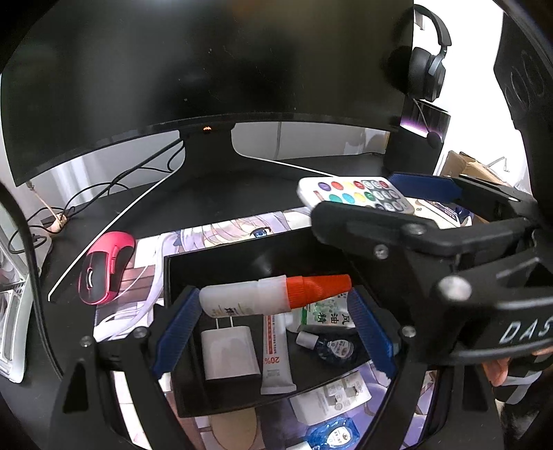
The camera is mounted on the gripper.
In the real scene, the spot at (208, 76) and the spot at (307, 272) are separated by 9.0 in, point to point.
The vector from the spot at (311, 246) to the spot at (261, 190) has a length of 7.4 in.
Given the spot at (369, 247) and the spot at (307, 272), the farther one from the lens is the spot at (307, 272).
